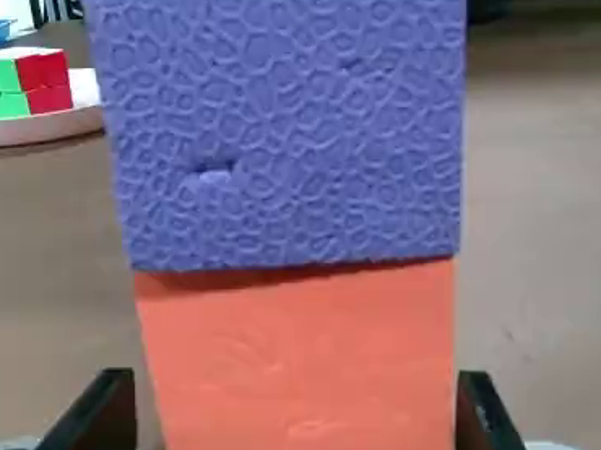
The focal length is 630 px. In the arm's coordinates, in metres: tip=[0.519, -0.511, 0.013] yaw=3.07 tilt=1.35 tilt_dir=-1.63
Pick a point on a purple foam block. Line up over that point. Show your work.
Purple foam block: pixel (283, 75)
Going straight down, the gripper lands at: (304, 433)
Offset right in the picture ≈ 0.007 m, ignoring height (the point only appears left of the landing spot because of the viewpoint)
Offset up in the picture ≈ -0.024 m, ignoring height (the point only appears above the landing spot because of the viewpoint)
Picture right, in the arm's axes = (cos(yaw), sin(yaw)) = (cos(3.07), sin(3.07)) = (-0.997, 0.072)
Picture up, in the arm's axes = (-sin(yaw), cos(yaw)) = (-0.072, -0.997)
Move = offset right × picture right + offset up × picture up = 0.007 × (-0.997, 0.072) + (-0.024) × (-0.072, -0.997) = (-0.005, 0.024) m
Goal = tip + move = (0.519, -0.511) + (-0.005, 0.024) = (0.514, -0.487) m
Length of the move = √((-0.005)² + 0.024²) = 0.025 m
Already lined up (within 0.02 m)? 0.025 ≥ 0.02, so no
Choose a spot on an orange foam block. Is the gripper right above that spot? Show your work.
Orange foam block: pixel (296, 385)
Going straight down, the gripper lands at: (304, 433)
Offset right in the picture ≈ 0.003 m
Offset up in the picture ≈ -0.024 m, ignoring height (the point only appears above the landing spot because of the viewpoint)
Picture right, in the arm's axes = (cos(yaw), sin(yaw)) = (cos(3.07), sin(3.07)) = (-0.997, 0.072)
Picture up, in the arm's axes = (-sin(yaw), cos(yaw)) = (-0.072, -0.997)
Move = offset right × picture right + offset up × picture up = 0.003 × (-0.997, 0.072) + (-0.024) × (-0.072, -0.997) = (-0.001, 0.024) m
Goal = tip + move = (0.519, -0.511) + (-0.001, 0.024) = (0.518, -0.487) m
Length of the move = √((-0.001)² + 0.024²) = 0.024 m
Lined up (within 0.02 m)? 0.024 ≥ 0.02, so no
